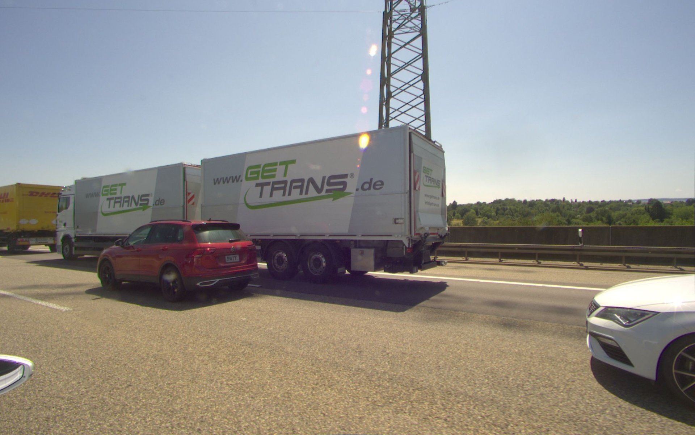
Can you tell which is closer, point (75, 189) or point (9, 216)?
point (75, 189)

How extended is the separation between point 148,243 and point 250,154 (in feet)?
12.9

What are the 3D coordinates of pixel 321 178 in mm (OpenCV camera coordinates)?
(-671, -1139, 9184)

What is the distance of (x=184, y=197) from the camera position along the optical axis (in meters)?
12.2

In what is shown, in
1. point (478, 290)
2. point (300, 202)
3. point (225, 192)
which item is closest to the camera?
point (478, 290)

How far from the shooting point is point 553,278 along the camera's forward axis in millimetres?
10322

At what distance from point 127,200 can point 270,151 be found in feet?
25.6

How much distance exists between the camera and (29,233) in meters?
21.6

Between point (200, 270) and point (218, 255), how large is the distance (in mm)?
461

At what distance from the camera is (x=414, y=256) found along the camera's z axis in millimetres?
8856

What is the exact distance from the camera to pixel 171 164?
1259 centimetres

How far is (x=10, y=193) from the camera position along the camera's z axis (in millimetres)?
21570

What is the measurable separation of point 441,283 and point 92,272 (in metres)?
11.2

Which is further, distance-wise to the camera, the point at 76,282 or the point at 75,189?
the point at 75,189

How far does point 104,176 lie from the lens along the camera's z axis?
15211mm

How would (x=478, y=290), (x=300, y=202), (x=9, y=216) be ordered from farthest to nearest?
(x=9, y=216)
(x=300, y=202)
(x=478, y=290)

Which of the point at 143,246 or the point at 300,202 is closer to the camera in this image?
the point at 143,246

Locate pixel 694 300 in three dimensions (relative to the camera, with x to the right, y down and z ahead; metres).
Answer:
(2.92, 0.62, 3.00)

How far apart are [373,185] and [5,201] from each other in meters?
25.5

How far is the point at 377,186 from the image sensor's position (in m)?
8.35

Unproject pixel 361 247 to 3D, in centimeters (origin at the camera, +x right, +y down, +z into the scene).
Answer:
(35, 57, 923)

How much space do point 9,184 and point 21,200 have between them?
5.86 ft

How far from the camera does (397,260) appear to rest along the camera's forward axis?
8.48 m
